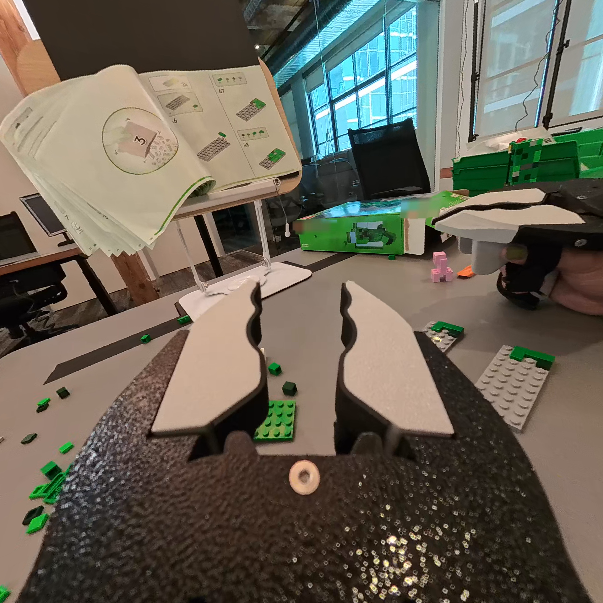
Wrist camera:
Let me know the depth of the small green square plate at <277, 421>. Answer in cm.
around 19.2 cm
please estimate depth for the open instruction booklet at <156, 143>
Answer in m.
around 0.305 m
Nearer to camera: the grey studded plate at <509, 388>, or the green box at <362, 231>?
the grey studded plate
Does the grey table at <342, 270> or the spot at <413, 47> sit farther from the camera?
the spot at <413, 47>
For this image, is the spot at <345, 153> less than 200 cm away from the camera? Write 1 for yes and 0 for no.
0
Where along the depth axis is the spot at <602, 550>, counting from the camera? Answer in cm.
around 10.8 cm
